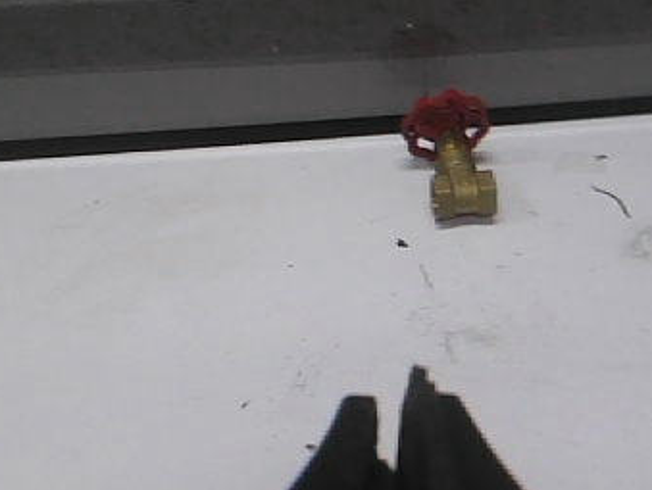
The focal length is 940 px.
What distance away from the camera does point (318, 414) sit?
0.402 m

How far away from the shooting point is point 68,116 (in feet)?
1.864

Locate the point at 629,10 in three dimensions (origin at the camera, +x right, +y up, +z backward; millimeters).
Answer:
(178, 137, -541)

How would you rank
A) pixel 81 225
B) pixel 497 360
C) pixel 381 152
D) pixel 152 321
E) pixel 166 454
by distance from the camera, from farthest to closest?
1. pixel 381 152
2. pixel 81 225
3. pixel 152 321
4. pixel 497 360
5. pixel 166 454

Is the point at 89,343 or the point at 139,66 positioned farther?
the point at 139,66

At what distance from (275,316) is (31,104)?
0.212m

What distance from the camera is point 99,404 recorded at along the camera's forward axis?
41.3 centimetres

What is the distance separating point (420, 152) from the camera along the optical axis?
1.773 feet

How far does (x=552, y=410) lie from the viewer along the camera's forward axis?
15.59 inches

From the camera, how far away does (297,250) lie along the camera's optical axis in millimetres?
493

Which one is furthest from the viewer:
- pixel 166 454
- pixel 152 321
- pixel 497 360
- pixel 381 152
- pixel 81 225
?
pixel 381 152

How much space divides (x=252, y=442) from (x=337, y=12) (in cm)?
25.7

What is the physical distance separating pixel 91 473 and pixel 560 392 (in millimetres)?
197

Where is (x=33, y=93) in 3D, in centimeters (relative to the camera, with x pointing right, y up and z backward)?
(-16.5, 8.6, -55.5)

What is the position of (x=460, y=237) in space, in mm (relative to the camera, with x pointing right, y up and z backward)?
(71, 4, -495)

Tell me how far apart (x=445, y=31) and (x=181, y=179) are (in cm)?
17.5

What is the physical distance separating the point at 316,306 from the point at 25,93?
0.224 m

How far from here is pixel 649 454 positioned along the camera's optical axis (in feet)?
1.227

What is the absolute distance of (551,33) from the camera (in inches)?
21.65

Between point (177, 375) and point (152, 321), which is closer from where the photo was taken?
point (177, 375)

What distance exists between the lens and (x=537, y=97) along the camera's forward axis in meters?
0.583

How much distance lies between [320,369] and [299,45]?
21.0 cm

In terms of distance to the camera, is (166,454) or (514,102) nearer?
(166,454)
